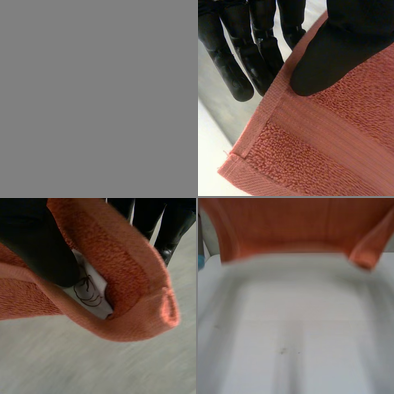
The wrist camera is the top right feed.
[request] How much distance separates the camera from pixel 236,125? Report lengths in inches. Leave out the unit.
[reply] 34.5
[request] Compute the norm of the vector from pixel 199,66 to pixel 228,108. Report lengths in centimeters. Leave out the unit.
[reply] 32.7
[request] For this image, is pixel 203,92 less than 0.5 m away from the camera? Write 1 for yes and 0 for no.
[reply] 0
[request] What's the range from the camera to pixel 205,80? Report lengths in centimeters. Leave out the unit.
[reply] 92.0
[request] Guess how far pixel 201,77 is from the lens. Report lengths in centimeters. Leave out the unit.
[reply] 92.6
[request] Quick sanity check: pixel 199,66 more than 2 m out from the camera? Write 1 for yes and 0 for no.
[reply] 0
